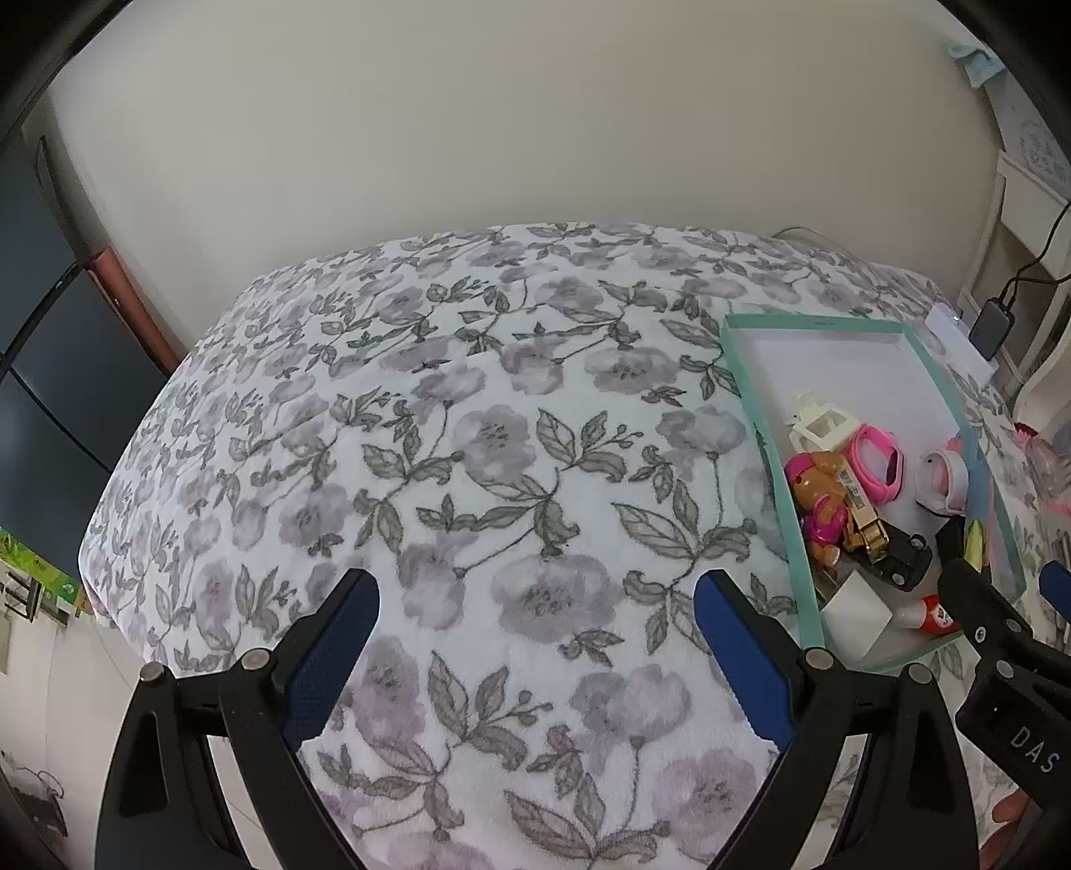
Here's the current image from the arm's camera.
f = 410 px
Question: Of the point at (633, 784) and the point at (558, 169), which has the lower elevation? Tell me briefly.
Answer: It's the point at (633, 784).

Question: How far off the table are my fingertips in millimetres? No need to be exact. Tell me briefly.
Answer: I'd estimate 120mm.

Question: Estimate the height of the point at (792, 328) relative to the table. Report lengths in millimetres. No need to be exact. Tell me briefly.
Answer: Its height is 17mm.

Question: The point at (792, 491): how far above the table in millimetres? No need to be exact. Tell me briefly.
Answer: Its height is 24mm.

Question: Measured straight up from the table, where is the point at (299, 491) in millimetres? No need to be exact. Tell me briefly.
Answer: Its height is 0mm.

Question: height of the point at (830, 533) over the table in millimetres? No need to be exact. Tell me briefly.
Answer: It's 33mm up.

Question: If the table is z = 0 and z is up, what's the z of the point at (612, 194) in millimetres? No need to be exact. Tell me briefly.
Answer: It's 35mm up.

